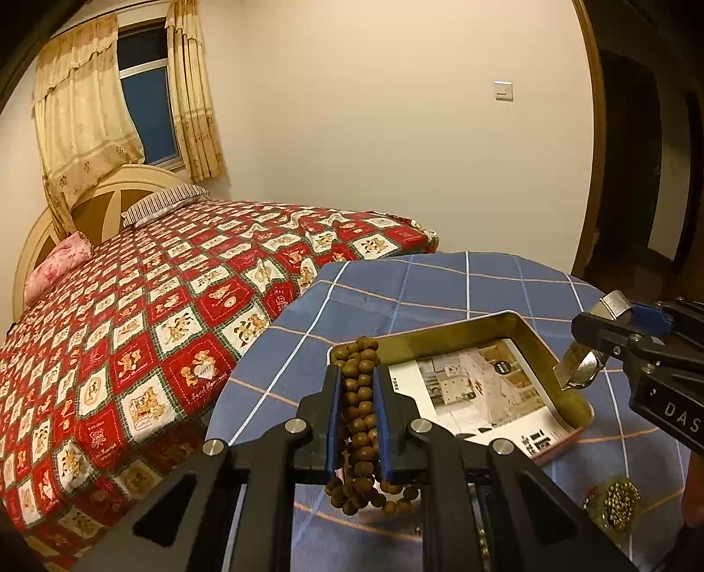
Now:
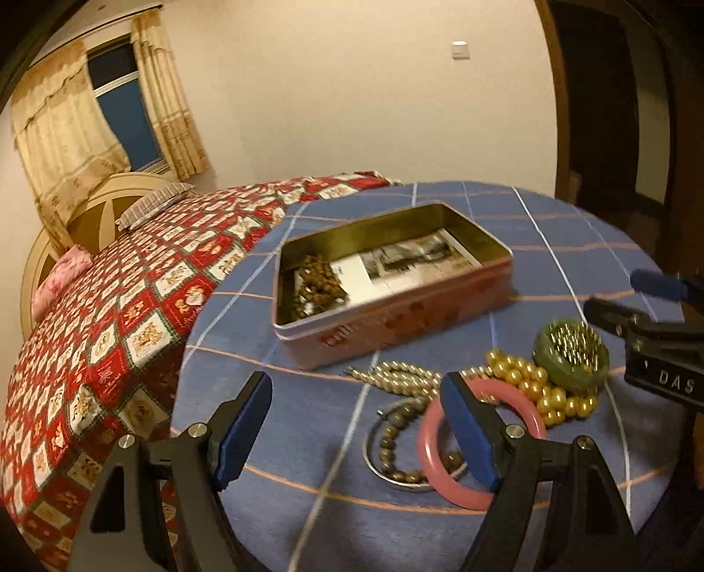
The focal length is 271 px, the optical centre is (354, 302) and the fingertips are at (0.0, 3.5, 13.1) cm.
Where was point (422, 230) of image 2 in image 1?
[487, 336]
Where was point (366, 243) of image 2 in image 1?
[424, 348]
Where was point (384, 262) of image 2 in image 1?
[447, 381]
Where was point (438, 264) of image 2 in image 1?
[505, 391]
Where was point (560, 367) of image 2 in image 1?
[605, 529]
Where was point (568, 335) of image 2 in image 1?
[617, 495]
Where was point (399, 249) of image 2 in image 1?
[463, 363]
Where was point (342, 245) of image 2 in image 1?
[398, 347]
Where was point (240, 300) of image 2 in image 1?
[267, 402]
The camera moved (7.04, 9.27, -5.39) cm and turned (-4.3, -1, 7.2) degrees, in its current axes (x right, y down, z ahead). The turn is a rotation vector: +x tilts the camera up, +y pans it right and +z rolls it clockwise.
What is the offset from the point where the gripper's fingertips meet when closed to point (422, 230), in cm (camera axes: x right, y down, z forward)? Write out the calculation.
In image 1: (487, 336)
Lens distortion: too large to triangulate
Depth by eye ≈ 32.8 cm
Right of the camera ≈ 8.6 cm
Down from the camera ≈ -9.2 cm
Offset = (right, down, depth) - fingertips = (8.6, -9.2, 32.8) - (0.0, 3.5, 13.1) = (8.6, -12.7, 19.7) cm
Between the fingers? no
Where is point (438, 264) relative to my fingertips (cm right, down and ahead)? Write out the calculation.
In image 1: (505, 391)
Lens distortion: too large to triangulate
Depth by eye ≈ 28.2 cm
Right of the camera ≈ 9.0 cm
Down from the camera ≈ -4.2 cm
Offset = (right, down, depth) - fingertips = (9.0, -4.2, 28.2) - (0.0, 3.5, 13.1) = (9.0, -7.7, 15.1) cm
Between the fingers? no
